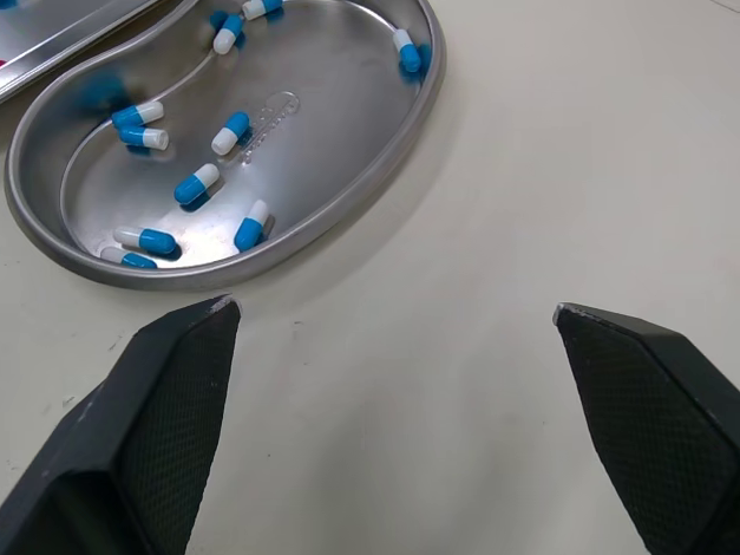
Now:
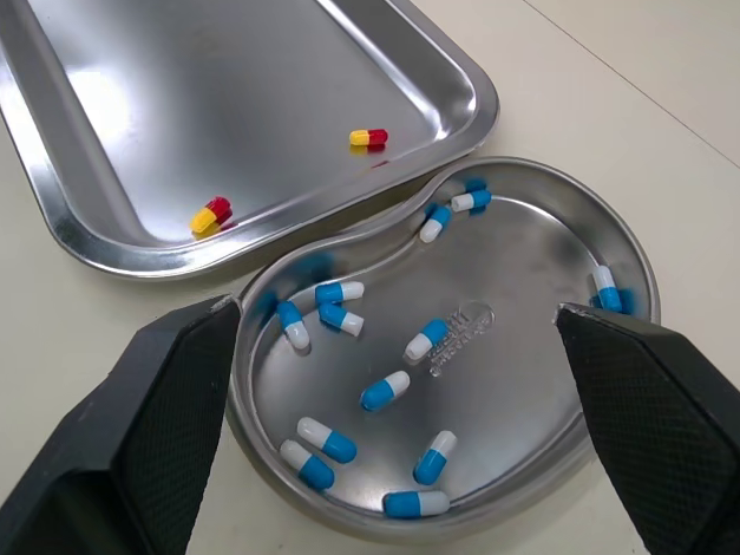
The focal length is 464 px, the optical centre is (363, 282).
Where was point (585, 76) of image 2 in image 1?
out of view
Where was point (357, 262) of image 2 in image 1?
[155, 86]
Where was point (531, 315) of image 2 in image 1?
[338, 92]
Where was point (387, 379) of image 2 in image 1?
[195, 174]
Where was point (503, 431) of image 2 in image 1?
[318, 191]
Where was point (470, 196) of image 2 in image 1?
[259, 0]
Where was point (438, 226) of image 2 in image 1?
[230, 34]
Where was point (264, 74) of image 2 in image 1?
out of view
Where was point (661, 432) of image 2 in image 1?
on the gripper
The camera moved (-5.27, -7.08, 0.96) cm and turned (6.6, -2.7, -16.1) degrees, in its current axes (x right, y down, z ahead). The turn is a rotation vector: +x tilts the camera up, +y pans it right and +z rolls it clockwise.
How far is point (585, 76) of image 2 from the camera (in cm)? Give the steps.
Same point in image 1: out of view, so can't triangulate
Depth by eye ~ 28.9 cm
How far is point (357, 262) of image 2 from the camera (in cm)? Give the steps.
Same point in image 1: (155, 86)
Lens distortion: small
With the camera's turn undone = (155, 86) rotated by (-6.6, 2.7, 16.1) degrees = (240, 105)
Shift in y = 105 - 262 = -157 px
Pixels from centre = 105 - 282 = -177 px
Depth = (focal length * move down - pixels from centre * move ahead) / shift = (464 * (-7.08) - (-177) * 0.96) / (-157) = (-3285.12 - (-169.92)) / (-157) = -3115.2 / (-157) = 19.8 cm
